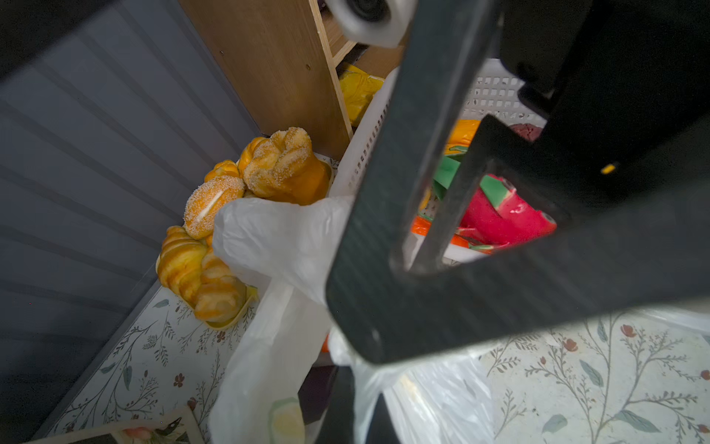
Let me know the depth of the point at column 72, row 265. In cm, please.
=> Approx. 36.2 cm
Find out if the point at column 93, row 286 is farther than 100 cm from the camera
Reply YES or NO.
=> NO
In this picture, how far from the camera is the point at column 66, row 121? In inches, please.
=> Approx. 12.4 in
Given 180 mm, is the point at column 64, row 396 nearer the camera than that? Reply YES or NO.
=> NO
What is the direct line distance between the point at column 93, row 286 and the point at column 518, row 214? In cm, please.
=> Approx. 60.3 cm
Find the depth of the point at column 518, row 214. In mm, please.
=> Approx. 249 mm
